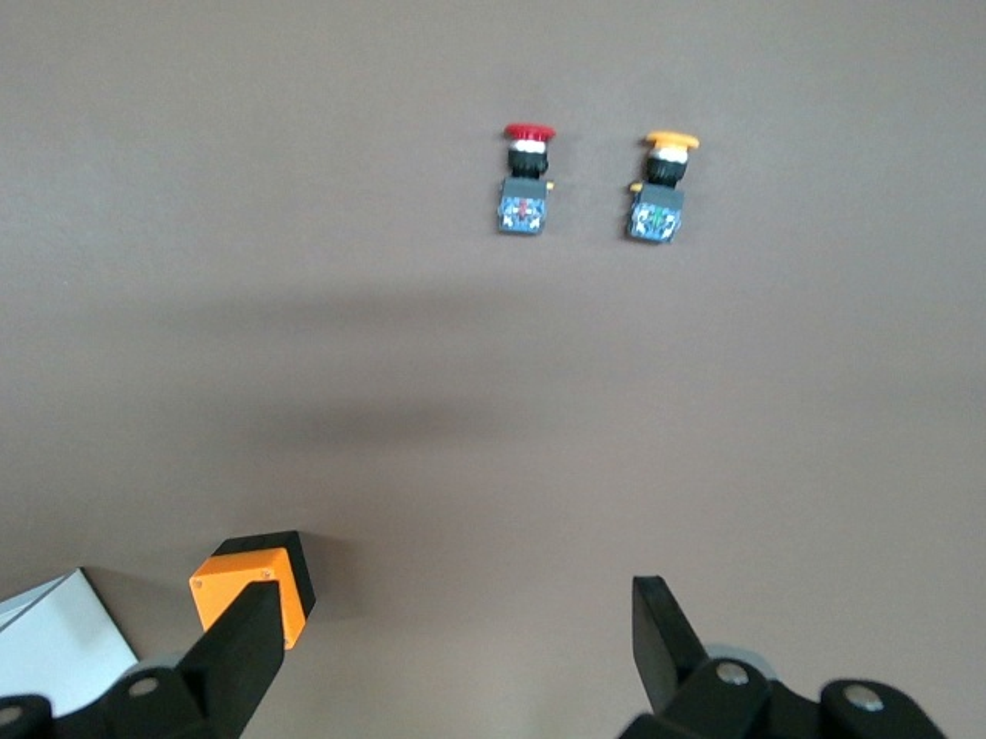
the red-capped button L/R of the fingertips: Right
Cam view up-or-down from the tool axis for the red-capped button: Up
forward reach from the jaw tips to the red-capped button: 290 millimetres
